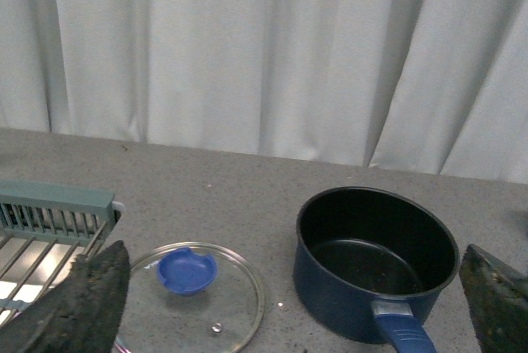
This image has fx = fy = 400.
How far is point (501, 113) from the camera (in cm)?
61.6
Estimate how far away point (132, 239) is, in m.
0.520
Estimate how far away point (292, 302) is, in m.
0.447
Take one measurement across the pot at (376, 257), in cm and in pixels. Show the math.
True span ~ 13.1 cm
Opposite edges: (303, 303), (434, 301)
Span in pixels = sqrt((434 - 303)**2 + (303 - 301)**2) = 131 px
